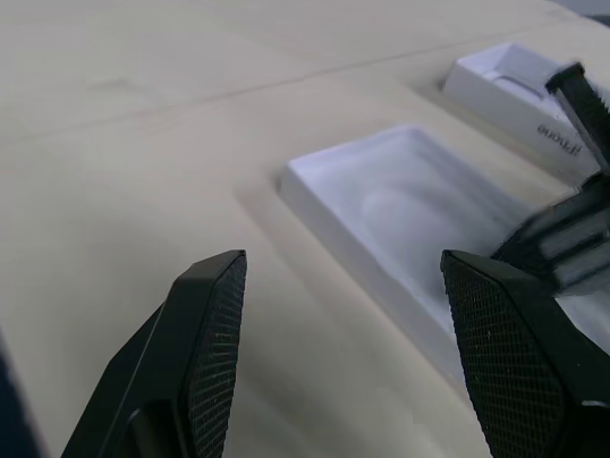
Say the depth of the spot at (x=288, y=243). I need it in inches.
8.2
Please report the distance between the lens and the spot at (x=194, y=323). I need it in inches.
2.7
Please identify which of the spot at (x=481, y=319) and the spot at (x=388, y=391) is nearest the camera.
spot at (x=481, y=319)
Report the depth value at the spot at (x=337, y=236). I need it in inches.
7.8
